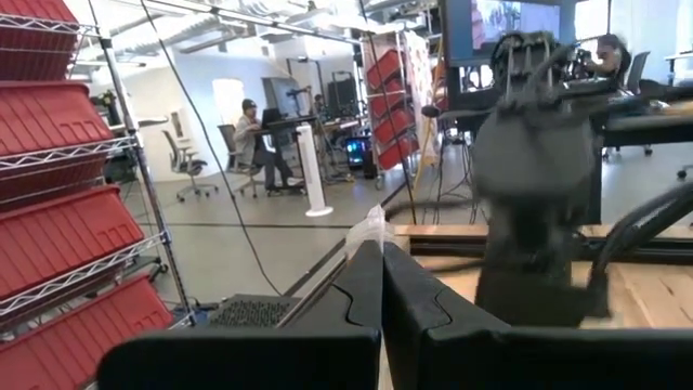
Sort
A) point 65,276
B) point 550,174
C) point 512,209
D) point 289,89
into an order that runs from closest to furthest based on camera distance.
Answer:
point 550,174 → point 512,209 → point 65,276 → point 289,89

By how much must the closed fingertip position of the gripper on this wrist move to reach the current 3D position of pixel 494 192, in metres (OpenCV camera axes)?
(0.077, -0.023, 0.102)

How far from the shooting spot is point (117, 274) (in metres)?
1.19

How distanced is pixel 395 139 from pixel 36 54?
3.18 m

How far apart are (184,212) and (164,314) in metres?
3.75

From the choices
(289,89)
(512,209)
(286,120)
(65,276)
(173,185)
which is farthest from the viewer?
(173,185)

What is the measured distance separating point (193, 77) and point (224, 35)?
70.9 centimetres

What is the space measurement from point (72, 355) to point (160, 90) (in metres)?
4.56

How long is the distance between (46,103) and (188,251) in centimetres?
244.6

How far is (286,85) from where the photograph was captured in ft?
15.26

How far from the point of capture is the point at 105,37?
102.0 centimetres

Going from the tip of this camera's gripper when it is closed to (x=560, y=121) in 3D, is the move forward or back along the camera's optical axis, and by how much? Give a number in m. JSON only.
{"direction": "forward", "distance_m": 0.092}

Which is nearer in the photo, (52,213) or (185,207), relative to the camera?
(52,213)

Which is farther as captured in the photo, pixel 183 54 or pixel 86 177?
pixel 183 54

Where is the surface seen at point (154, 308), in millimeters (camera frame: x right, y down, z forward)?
(-688, 388, 1228)

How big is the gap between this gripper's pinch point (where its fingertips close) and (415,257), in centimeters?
68.3

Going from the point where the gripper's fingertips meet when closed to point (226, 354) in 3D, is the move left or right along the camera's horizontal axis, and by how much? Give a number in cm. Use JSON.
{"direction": "left", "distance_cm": 2.2}

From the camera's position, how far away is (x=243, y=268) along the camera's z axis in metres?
2.68

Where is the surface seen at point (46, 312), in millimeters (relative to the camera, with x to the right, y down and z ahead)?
(-865, 326, 990)

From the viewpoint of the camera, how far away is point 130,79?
4647 millimetres

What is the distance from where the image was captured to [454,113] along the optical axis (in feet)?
3.52

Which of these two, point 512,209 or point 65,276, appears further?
point 65,276

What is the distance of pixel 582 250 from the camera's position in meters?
0.64

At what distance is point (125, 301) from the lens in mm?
1169

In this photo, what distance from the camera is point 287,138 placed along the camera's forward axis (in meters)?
4.44

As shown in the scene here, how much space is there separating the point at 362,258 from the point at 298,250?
2815 mm

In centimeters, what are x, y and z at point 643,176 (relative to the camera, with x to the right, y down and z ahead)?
(264.6, -20.0, 311.7)
